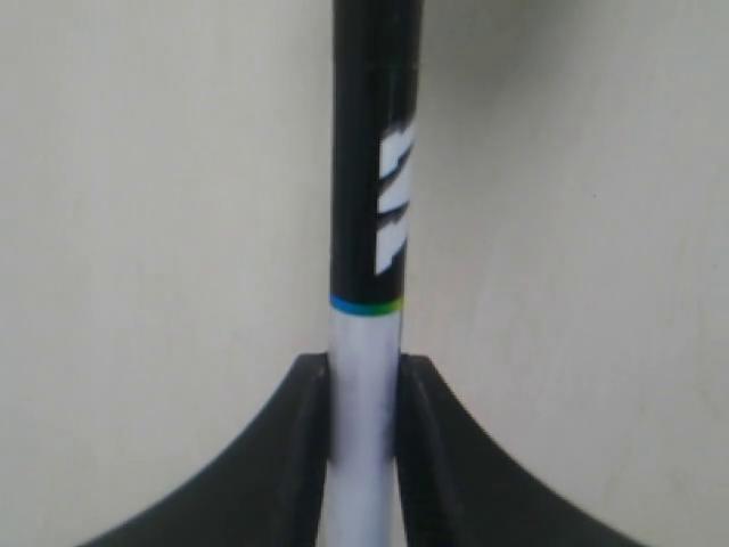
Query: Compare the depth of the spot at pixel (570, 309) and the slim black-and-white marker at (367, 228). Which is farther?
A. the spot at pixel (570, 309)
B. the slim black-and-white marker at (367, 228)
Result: A. the spot at pixel (570, 309)
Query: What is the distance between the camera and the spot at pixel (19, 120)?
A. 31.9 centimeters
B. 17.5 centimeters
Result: B. 17.5 centimeters
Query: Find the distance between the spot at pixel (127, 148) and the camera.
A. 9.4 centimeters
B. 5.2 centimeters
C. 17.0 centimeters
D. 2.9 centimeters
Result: C. 17.0 centimeters
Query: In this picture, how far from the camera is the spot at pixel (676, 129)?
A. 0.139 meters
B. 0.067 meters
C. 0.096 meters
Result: A. 0.139 meters
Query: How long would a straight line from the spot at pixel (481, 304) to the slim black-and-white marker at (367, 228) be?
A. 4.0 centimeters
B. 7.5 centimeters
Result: B. 7.5 centimeters
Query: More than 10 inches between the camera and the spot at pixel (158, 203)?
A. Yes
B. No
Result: B. No
